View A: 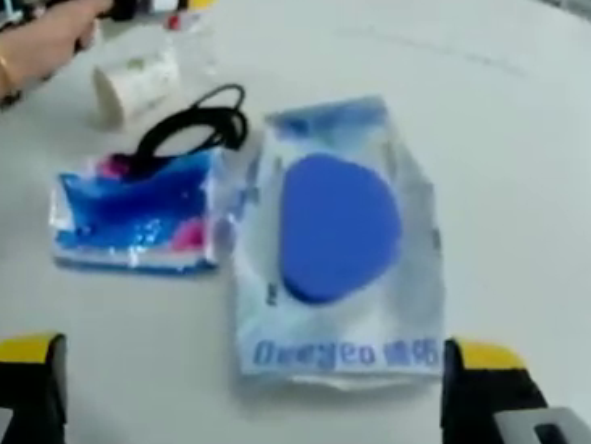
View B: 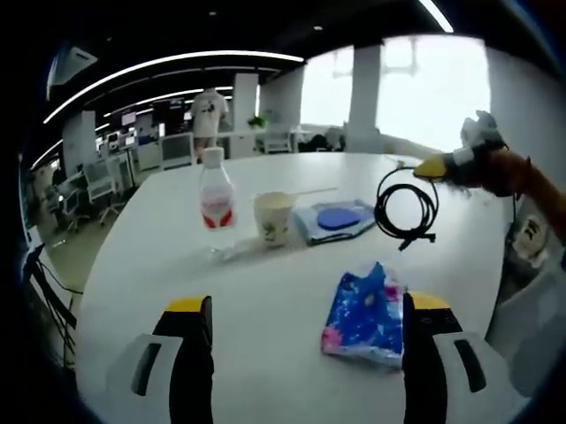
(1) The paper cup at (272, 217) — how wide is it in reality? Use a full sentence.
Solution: The paper cup at (272, 217) is approximately 64 mm in width.
